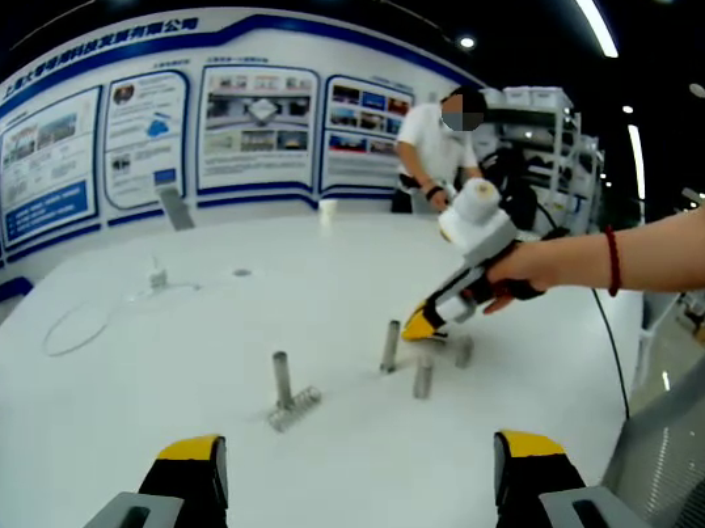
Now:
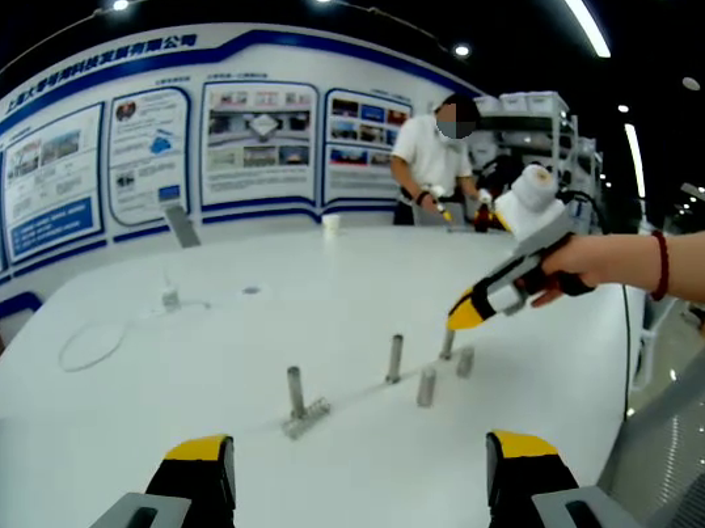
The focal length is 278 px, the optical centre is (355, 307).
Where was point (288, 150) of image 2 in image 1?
[287, 135]
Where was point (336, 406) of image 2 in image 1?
[326, 396]
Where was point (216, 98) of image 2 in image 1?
[216, 82]
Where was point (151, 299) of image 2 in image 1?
[139, 281]
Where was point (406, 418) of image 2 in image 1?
[401, 410]
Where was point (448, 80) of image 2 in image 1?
[451, 71]
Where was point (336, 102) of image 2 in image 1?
[336, 89]
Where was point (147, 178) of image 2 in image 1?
[143, 162]
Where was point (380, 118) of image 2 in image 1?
[381, 106]
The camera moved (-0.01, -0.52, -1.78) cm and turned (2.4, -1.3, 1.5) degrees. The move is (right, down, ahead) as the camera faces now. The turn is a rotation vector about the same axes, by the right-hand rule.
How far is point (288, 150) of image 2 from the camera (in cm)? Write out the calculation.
Same point in image 1: (287, 135)
Lens distortion: too large to triangulate
Depth ≈ 195.5 cm
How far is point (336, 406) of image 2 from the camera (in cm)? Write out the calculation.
Same point in image 1: (326, 396)
Lens distortion: small
Corrected for the turn = (326, 396) rotated by (-2.4, 1.3, -1.5) degrees = (335, 409)
Parallax in y = 409 - 406 = 3 px, too small to triangulate
Depth ≈ 26.8 cm
